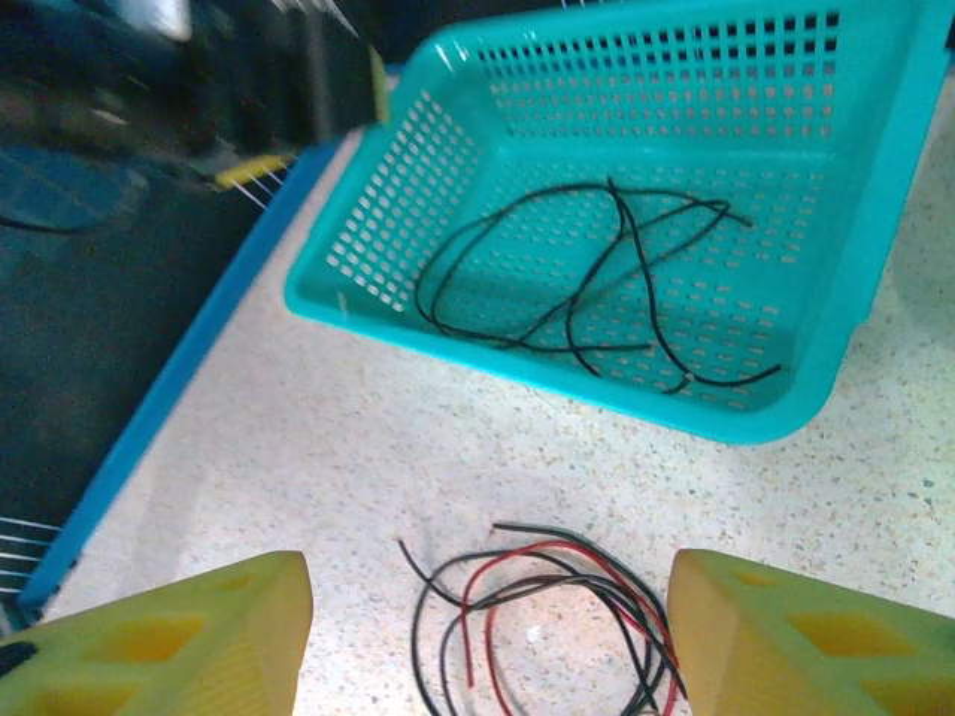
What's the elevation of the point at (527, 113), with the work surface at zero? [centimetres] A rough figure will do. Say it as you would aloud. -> four centimetres
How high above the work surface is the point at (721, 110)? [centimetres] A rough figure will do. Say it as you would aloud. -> three centimetres
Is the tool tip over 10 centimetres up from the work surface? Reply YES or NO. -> YES
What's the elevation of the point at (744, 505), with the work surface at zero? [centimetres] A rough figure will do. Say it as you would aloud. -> zero centimetres
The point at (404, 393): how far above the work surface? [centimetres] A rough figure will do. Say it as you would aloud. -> zero centimetres
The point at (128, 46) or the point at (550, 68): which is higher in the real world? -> the point at (128, 46)
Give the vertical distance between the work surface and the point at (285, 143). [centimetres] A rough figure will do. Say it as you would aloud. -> twenty-two centimetres
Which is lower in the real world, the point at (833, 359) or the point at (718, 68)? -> the point at (718, 68)
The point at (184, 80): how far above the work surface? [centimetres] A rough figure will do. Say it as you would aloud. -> twenty-six centimetres
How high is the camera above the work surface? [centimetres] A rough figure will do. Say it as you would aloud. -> thirty-four centimetres
